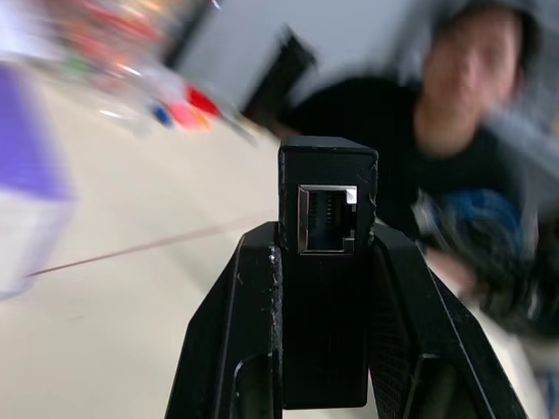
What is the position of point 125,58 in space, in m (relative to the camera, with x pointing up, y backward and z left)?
(0.164, -0.430, 0.166)

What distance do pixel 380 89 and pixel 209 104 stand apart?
392 millimetres

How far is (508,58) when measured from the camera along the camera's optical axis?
0.748 meters

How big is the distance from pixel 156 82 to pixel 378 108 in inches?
20.69

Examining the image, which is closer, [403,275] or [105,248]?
[403,275]

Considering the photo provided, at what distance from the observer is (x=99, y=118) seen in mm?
377

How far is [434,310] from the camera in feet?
0.213

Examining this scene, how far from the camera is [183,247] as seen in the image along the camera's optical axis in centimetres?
29.3

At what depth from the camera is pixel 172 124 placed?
0.483 meters

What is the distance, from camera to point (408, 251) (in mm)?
80

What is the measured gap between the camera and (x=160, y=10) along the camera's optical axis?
421mm

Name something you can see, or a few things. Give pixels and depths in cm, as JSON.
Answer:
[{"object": "box", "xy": [327, 212], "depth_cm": 8.1}]

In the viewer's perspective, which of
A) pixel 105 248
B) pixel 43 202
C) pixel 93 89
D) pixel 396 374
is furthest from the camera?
pixel 93 89

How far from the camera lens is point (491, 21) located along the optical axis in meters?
0.741

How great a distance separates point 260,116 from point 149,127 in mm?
351

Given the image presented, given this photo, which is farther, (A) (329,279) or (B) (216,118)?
(B) (216,118)

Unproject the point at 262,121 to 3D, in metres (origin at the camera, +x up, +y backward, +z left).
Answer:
(0.168, -0.769, 0.032)

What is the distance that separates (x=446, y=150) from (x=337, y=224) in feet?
2.741
